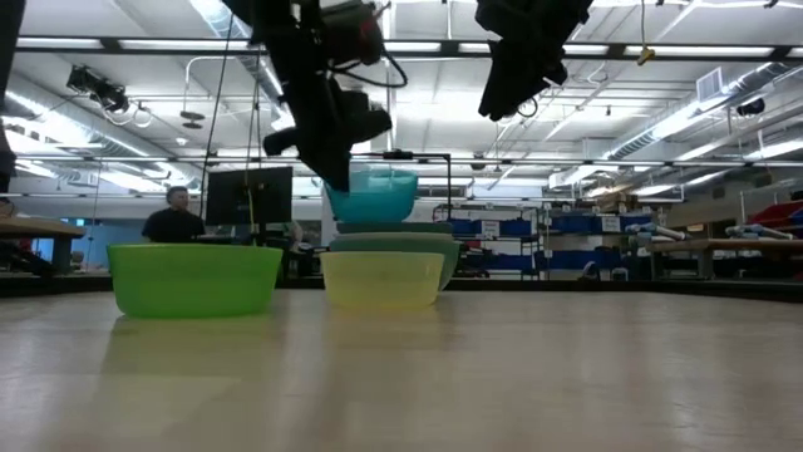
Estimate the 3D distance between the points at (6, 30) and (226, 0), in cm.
21.3
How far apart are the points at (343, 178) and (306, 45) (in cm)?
16.2
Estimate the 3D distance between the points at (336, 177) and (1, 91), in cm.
34.7
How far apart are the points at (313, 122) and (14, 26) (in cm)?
30.8
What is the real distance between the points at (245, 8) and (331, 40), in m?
0.105
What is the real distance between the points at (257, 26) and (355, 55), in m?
0.113
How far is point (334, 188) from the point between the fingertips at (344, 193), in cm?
1.6
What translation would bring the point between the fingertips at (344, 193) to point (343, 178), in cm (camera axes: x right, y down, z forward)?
0.1, -1.8, -1.9
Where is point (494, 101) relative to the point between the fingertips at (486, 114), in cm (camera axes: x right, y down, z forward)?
0.3, -0.7, -3.2
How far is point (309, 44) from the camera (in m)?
0.464
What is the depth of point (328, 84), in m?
0.491
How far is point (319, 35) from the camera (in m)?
0.484
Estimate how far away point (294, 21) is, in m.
0.519
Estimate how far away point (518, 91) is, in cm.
49.4
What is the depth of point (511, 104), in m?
0.497
